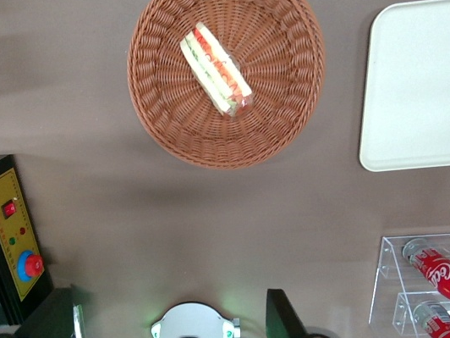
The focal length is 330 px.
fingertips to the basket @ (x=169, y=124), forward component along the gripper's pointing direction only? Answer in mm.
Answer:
409 mm.
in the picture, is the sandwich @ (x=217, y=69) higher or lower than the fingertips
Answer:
Higher.
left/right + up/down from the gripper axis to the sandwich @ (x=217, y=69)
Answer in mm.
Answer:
42 mm right, 165 mm up.
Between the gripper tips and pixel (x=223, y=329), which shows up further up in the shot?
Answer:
The gripper tips.
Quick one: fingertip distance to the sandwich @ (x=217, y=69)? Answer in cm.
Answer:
36 cm.
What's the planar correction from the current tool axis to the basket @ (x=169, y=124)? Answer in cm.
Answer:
3 cm left, 9 cm up.
